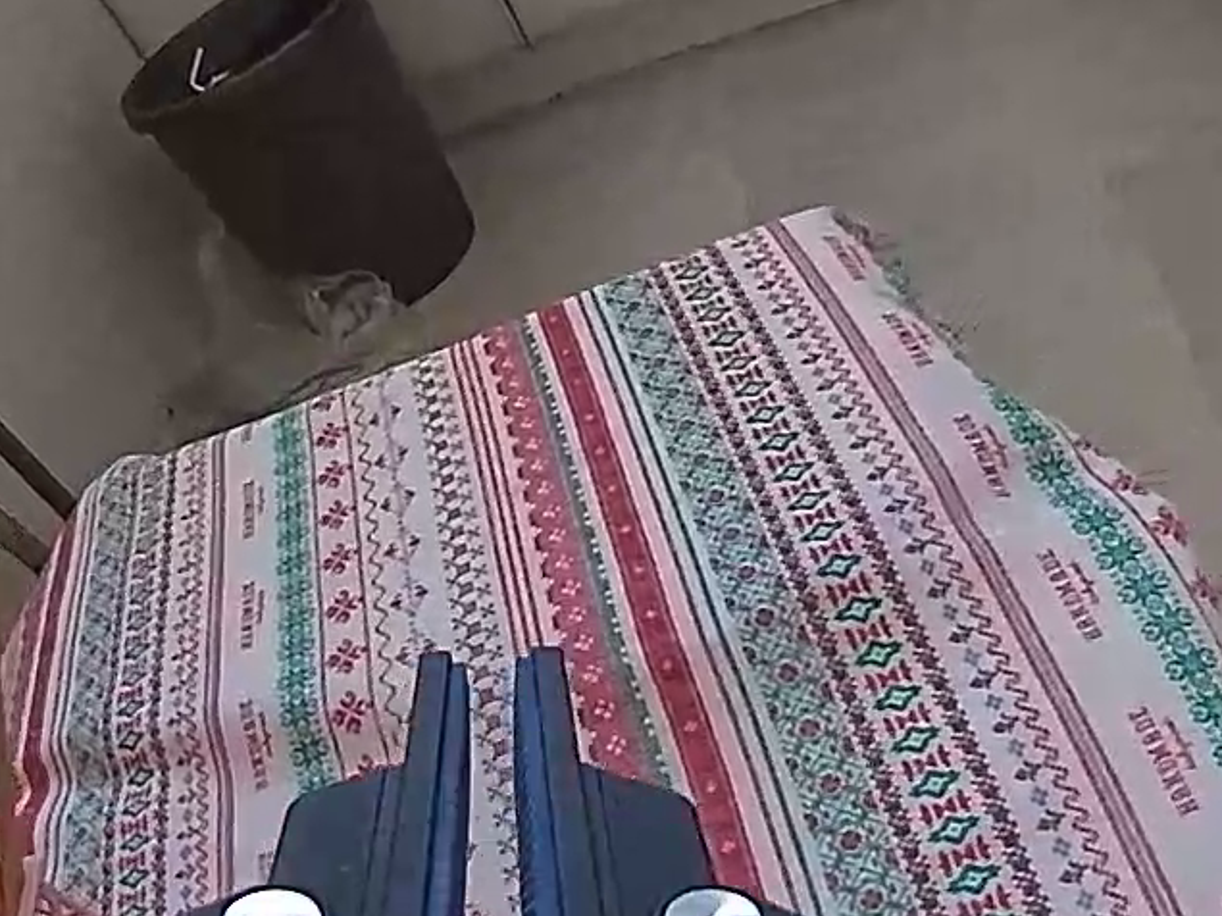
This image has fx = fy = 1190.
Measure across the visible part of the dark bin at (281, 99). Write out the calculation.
Real span ≈ 21.8 cm
Opposite edges: (204, 199), (419, 104)
Span in pixels = √((419 − 204)² + (199 − 104)²) = 235 px
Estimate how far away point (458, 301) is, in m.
1.140
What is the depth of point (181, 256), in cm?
123.9
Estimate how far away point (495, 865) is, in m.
0.392
